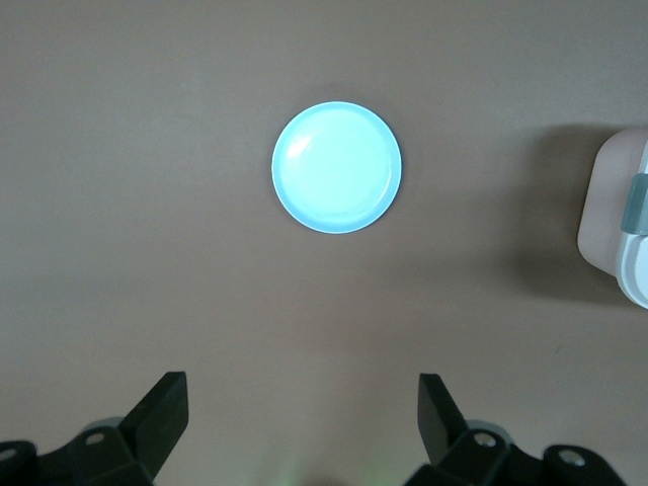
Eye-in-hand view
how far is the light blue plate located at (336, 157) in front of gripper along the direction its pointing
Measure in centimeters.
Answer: 42.1 centimeters
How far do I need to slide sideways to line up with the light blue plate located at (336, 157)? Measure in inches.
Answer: right by 0.9 inches
